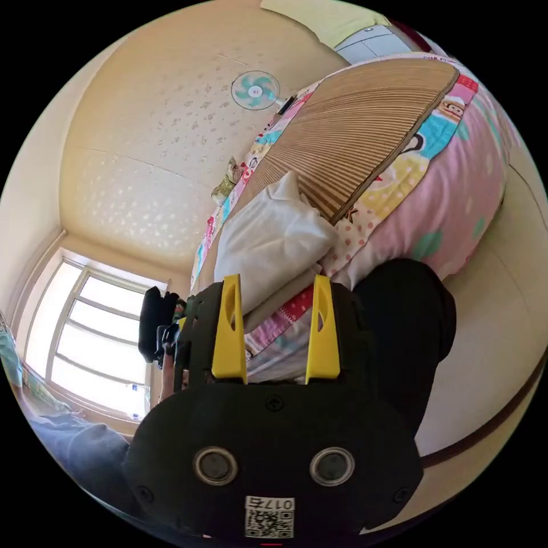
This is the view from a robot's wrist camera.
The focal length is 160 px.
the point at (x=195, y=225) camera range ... 1.76 metres.
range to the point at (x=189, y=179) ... 1.37 metres.
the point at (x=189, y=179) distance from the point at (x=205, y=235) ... 0.66 metres.
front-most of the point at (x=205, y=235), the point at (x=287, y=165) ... The point at (x=287, y=165).
